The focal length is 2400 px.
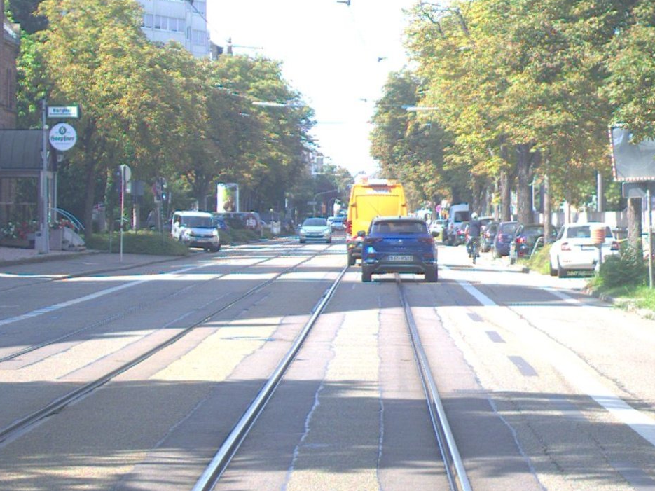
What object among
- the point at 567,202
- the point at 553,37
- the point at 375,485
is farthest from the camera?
the point at 567,202

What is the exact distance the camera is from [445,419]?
688 inches

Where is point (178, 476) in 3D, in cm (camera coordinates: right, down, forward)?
(-84, 131, 1370)

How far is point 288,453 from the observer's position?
1497 cm

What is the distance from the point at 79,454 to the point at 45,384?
243 inches

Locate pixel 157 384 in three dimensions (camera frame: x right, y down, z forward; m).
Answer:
(-1.48, 1.20, 20.94)

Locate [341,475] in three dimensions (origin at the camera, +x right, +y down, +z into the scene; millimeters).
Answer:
(82, 1301, 13716)

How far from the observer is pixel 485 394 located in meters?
19.9

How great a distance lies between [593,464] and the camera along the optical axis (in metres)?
14.2

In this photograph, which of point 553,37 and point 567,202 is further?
point 567,202

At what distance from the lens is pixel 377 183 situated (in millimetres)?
74672

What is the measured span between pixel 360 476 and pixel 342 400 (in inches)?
222

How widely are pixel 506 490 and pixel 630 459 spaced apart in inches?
71.9

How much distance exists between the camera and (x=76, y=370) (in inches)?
900

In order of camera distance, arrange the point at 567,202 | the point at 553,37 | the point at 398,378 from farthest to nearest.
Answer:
1. the point at 567,202
2. the point at 553,37
3. the point at 398,378

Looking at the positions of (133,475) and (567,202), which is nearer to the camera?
(133,475)

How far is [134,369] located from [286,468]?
8.83m

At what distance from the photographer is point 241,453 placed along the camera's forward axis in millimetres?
15158

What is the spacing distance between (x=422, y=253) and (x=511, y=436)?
38.5 metres

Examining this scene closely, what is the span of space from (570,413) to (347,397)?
225 cm

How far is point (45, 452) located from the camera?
14952mm

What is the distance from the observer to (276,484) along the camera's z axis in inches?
517

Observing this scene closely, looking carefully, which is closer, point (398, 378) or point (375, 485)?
point (375, 485)
